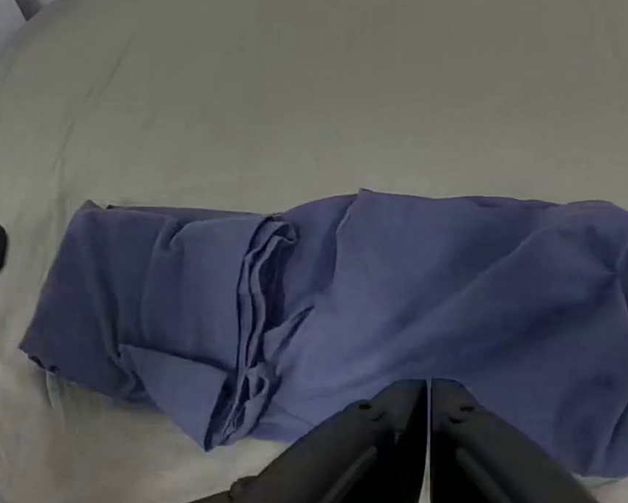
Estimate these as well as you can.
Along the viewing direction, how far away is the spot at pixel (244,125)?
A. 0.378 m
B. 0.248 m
A
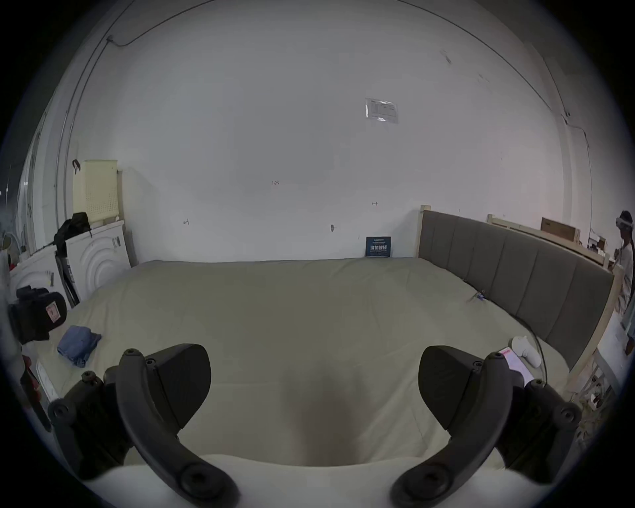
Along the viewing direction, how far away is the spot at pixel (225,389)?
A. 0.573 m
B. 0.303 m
B
